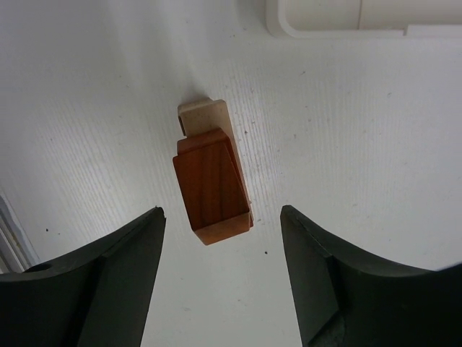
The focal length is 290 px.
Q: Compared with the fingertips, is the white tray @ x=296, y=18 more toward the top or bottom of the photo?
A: The white tray @ x=296, y=18 is nearer the top of the photo than the fingertips.
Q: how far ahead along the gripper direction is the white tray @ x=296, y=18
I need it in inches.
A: Approx. 6.7 inches.
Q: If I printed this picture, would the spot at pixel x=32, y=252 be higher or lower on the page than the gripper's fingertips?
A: In the picture, the spot at pixel x=32, y=252 appears lower than the gripper's fingertips.
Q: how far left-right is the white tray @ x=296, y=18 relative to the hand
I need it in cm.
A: That's 5.9 centimetres right.
